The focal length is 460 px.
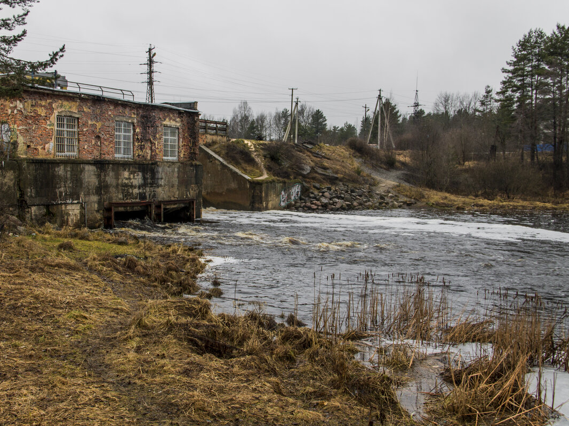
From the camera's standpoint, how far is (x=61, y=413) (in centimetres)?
447

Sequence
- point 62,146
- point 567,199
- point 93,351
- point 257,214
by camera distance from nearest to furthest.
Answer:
point 93,351 → point 62,146 → point 257,214 → point 567,199

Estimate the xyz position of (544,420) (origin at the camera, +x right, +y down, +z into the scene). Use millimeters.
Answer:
(3119, 2495, 5550)

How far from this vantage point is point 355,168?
5175cm

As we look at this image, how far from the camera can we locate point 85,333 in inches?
271

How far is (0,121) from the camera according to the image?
19666mm

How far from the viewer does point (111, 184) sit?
2379cm

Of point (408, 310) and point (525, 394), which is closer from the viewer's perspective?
point (525, 394)

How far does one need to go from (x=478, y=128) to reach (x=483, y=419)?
7105 centimetres

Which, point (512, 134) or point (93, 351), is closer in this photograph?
point (93, 351)

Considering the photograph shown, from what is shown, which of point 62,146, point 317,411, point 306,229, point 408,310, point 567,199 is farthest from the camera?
point 567,199

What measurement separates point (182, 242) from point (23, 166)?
7.57m

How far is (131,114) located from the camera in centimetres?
2524

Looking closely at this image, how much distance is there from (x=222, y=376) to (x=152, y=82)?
48.3 m

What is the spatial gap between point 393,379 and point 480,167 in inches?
1882

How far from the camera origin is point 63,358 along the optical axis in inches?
231

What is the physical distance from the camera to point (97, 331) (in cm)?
707

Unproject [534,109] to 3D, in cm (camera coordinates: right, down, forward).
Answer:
(2669, -1107, 4930)

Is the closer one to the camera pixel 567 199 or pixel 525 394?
pixel 525 394

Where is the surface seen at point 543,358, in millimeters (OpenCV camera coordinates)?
(4145, 2333, 7390)

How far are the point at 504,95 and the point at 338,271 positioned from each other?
157ft

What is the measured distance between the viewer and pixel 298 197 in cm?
4212

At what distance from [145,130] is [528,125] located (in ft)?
139
